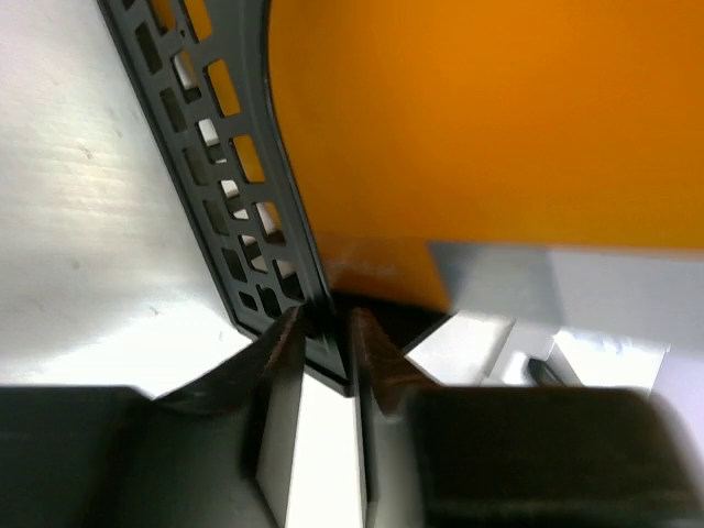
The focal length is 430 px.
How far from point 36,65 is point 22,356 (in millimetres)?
104

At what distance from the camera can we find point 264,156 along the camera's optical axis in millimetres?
126

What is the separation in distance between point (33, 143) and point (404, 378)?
0.497 ft

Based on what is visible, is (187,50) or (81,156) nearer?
(187,50)

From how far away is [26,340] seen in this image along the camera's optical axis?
15.7 cm

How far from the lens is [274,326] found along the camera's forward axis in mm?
132

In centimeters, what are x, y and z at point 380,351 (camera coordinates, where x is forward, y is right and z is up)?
(10.5, 0.9, -2.0)

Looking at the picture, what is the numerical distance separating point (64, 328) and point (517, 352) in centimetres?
31.0

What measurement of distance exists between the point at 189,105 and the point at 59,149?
55 millimetres

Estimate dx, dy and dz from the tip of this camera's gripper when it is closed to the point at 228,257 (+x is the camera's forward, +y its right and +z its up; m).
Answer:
(0.027, -0.042, 0.021)

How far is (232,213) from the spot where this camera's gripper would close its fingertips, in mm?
52

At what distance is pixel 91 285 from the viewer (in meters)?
0.168

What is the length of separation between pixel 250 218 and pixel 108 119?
7.2cm

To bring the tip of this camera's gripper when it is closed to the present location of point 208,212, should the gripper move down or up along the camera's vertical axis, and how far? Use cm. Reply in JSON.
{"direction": "up", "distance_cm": 3.9}

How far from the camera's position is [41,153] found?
15.2cm

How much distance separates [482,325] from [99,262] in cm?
27.3

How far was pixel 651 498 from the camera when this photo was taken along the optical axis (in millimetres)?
29

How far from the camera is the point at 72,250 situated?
16.2 cm

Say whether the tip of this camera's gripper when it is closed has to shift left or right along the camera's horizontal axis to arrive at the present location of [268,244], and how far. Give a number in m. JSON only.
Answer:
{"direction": "left", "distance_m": 0.020}

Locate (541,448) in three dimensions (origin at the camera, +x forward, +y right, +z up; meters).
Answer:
(0.034, 0.016, -0.014)

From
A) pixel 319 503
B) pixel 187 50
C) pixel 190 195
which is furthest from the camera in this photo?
pixel 319 503

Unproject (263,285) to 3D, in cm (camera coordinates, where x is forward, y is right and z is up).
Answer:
(16.5, -3.1, -0.7)

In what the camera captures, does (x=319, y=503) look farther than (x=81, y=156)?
Yes

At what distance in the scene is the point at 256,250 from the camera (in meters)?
0.165

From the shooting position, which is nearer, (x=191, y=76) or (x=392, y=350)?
(x=392, y=350)

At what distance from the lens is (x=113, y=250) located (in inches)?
6.72

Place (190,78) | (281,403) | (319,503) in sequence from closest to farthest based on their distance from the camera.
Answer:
(281,403) → (190,78) → (319,503)
